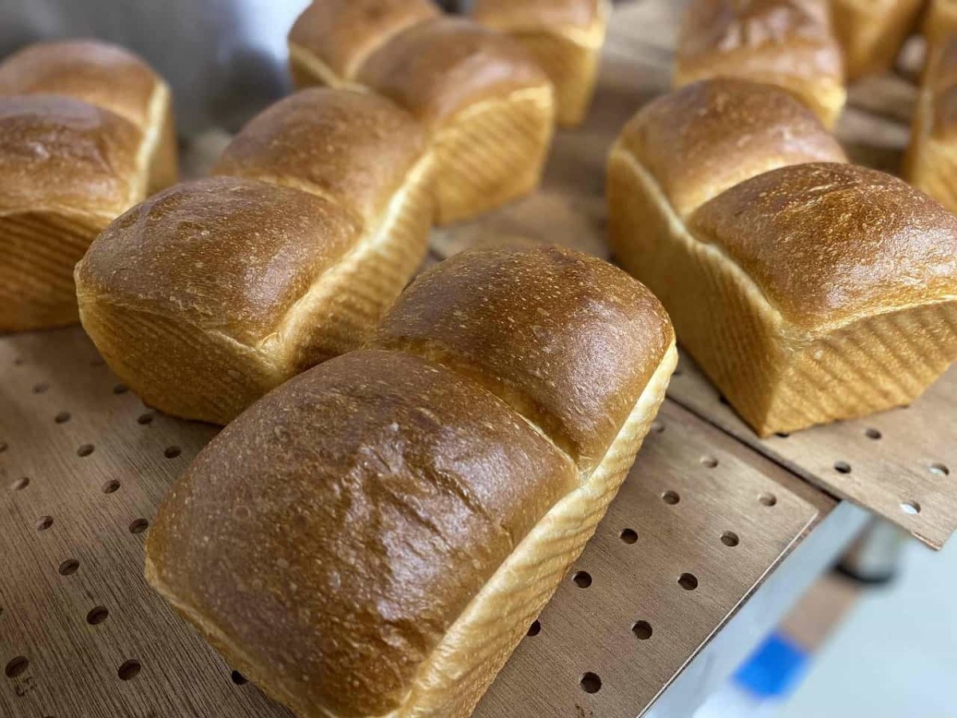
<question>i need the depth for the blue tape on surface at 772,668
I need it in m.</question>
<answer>0.713</answer>
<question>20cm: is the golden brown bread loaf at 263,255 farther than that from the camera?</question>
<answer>Yes</answer>
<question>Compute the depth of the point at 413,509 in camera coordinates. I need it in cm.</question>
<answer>34.0</answer>
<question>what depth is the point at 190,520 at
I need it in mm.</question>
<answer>351</answer>
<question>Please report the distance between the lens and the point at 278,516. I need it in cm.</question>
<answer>33.8</answer>
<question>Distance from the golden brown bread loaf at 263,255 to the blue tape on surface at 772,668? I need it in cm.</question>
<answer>49.7</answer>
